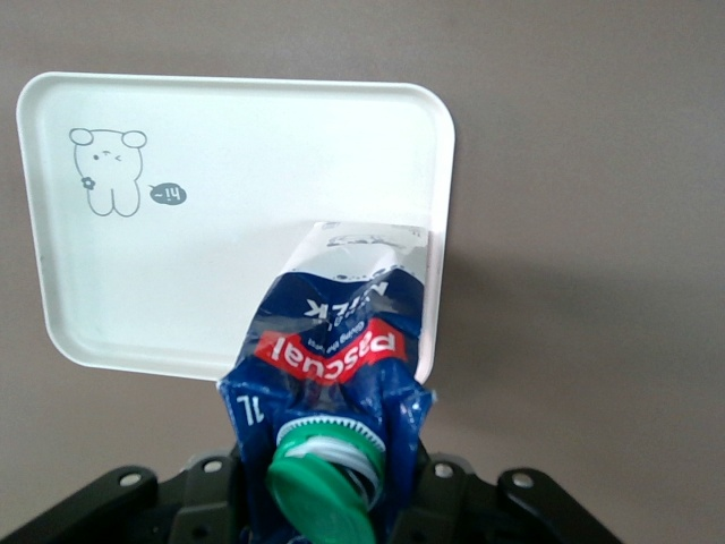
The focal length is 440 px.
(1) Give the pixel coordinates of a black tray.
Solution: No black tray in view, so I can't say.
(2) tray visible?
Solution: yes
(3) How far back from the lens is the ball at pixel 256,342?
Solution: I can't tell, because I don't see any ball.
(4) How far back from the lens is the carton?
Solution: Close to 14.5 centimetres.
